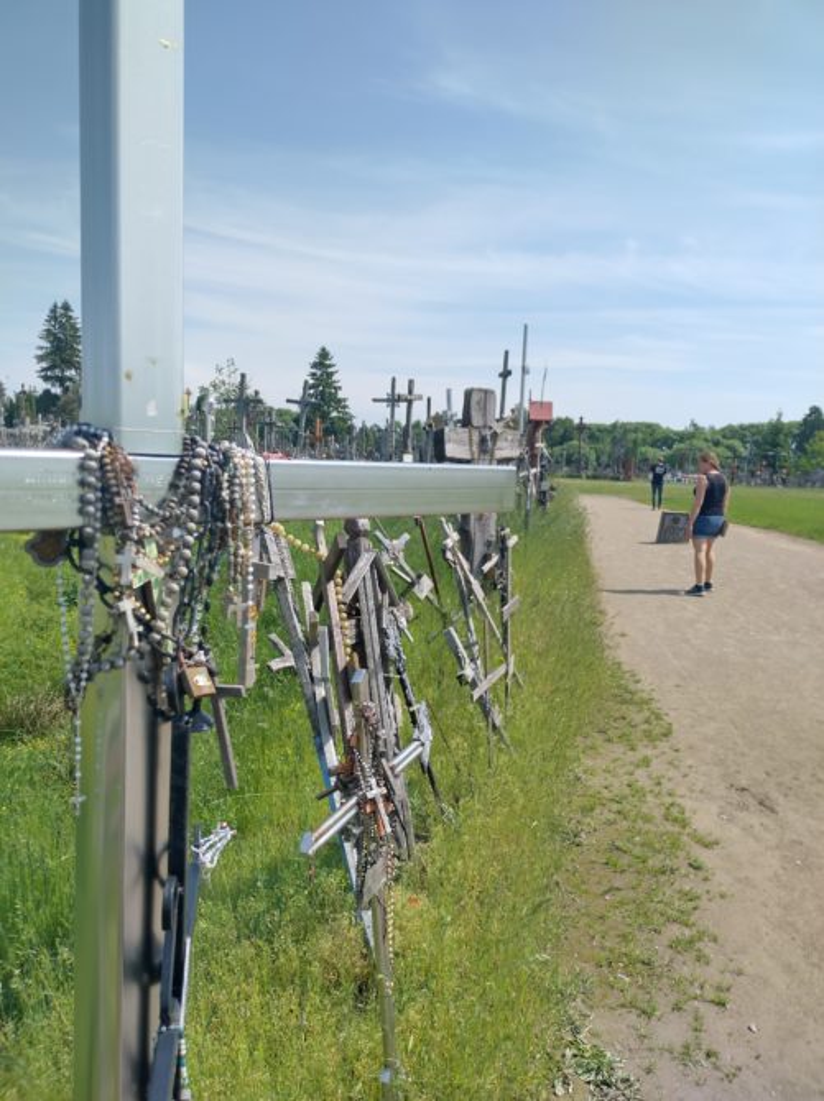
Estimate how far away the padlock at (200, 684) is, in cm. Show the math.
Endpoints: (198, 665), (198, 700)
Real size ≈ 5.2 cm
Size in pixels = 700 − 665 = 35 px
Focal length ≈ 900 px
Distance = focal length × real size / size in pixels = 900 × 5.2 / 35 = 133.7 cm
